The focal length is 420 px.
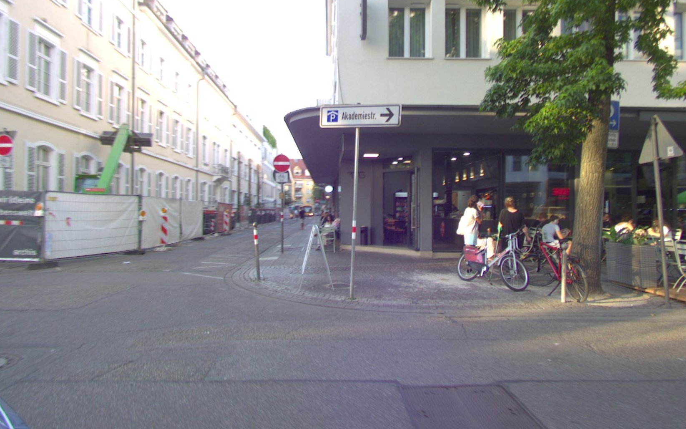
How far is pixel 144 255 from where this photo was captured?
45.7ft

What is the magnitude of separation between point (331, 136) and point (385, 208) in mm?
3006

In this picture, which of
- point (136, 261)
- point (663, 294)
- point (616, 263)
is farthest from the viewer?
point (136, 261)

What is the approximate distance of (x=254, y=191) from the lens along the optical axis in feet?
209

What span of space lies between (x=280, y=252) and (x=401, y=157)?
501cm

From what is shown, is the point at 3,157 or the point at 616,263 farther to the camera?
the point at 3,157

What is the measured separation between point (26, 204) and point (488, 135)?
1257 centimetres

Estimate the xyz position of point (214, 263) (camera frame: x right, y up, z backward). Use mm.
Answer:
(-3649, -1351, -11727)

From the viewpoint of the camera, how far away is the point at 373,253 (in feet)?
40.8

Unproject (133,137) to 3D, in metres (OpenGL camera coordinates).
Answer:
(-9.89, 3.50, -19.23)

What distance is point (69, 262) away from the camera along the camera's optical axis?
11863mm

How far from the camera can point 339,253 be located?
42.4 feet

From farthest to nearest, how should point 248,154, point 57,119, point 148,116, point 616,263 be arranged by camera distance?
point 248,154
point 148,116
point 57,119
point 616,263

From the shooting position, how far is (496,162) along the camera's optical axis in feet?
47.3

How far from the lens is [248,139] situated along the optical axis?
193 ft

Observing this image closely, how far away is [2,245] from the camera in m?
10.6

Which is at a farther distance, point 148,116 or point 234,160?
point 234,160

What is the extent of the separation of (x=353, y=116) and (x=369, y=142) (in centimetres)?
483

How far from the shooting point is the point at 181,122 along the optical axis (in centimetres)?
3111

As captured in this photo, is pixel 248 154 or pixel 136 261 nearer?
pixel 136 261

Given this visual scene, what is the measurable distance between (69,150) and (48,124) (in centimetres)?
158

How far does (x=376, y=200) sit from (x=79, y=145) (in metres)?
13.9

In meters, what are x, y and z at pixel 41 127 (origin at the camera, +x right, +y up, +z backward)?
(-11.71, 3.28, -15.73)
